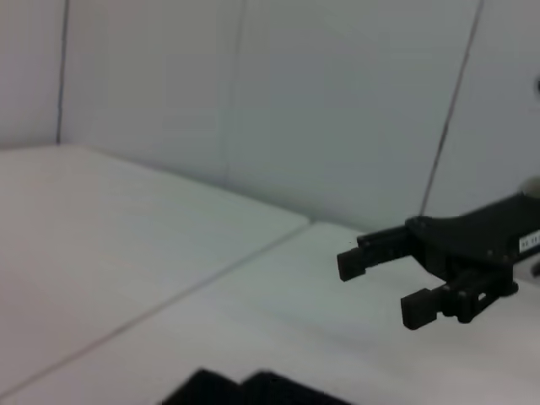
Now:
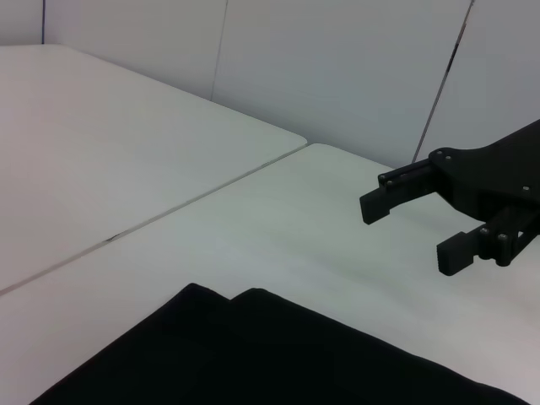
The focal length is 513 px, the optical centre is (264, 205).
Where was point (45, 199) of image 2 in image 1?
[60, 293]
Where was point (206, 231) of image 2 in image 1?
[213, 315]
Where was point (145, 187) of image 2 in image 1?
[154, 276]
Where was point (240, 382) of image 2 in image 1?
out of view
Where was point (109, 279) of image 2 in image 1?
[121, 369]
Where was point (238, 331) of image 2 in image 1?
out of view
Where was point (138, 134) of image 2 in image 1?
[147, 224]
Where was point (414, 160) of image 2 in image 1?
hidden
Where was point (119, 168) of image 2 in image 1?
[129, 258]
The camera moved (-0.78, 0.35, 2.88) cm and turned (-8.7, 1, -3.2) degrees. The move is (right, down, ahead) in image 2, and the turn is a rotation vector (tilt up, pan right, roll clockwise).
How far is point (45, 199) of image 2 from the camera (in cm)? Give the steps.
Same point in image 1: (60, 293)
Lens distortion: small
With the camera's turn undone = (60, 293) rotated by (8.7, -1, 3.2) degrees = (50, 203)
Parallax in x = 50 - 45 = 5 px, too small to triangulate
Depth by eye ≈ 48.9 cm
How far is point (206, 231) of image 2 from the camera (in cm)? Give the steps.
Same point in image 1: (213, 315)
Lens distortion: small
With the camera's turn undone = (213, 315) rotated by (8.7, -1, 3.2) degrees = (201, 232)
Parallax in x = 201 - 206 = -5 px, too small to triangulate
Depth by eye ≈ 50.6 cm
